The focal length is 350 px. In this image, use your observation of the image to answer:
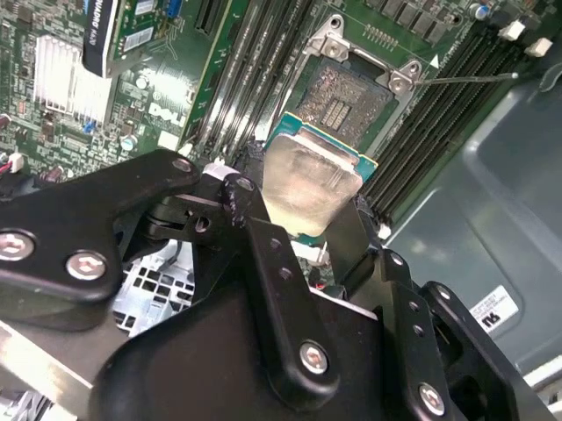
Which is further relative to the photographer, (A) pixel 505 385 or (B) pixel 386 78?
(B) pixel 386 78

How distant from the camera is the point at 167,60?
0.21 meters

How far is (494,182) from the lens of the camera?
0.21 m

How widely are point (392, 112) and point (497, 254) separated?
10.6 centimetres

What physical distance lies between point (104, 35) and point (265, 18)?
92 mm

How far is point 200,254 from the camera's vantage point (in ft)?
0.35

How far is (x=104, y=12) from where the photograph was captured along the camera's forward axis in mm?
137

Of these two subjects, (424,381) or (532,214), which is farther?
(532,214)

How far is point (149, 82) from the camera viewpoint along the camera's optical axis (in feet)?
0.73

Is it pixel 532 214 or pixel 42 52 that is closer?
pixel 532 214

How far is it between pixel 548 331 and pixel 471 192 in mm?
98

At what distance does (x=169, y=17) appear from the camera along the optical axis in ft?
0.64

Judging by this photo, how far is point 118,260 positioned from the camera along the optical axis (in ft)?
0.22

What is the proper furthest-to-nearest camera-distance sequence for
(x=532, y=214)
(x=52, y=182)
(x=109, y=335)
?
(x=52, y=182) > (x=532, y=214) > (x=109, y=335)

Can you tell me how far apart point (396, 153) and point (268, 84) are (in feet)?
0.33

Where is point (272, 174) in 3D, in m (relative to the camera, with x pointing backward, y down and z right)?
(-0.143, -0.014, -0.003)

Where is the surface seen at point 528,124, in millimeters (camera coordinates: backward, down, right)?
(-203, -50, 147)

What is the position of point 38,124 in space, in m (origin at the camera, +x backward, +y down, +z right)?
(-0.239, -0.059, -0.167)

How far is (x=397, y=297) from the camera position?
0.312 feet

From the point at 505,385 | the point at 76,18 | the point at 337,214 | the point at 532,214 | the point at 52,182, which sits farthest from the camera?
the point at 52,182

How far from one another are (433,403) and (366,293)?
0.150 feet

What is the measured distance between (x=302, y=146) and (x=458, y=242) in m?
0.14

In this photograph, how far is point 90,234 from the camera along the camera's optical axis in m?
0.07
